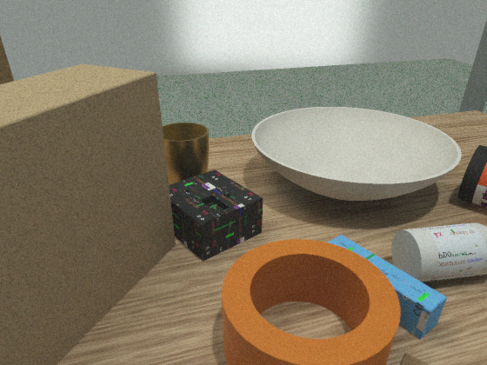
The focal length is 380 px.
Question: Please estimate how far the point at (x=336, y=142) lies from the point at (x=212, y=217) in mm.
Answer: 271 millimeters

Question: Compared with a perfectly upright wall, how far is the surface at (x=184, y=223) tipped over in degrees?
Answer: 0°

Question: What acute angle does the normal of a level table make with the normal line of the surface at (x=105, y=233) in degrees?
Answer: 90°

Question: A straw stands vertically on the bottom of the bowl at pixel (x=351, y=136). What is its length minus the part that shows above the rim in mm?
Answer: 57 millimeters

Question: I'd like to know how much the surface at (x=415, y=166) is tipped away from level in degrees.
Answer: 36°

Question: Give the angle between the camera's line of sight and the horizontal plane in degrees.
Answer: 28°

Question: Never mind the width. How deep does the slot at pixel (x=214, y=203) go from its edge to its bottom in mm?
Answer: 7 millimeters

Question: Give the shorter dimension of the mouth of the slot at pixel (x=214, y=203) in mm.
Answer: 15 millimeters

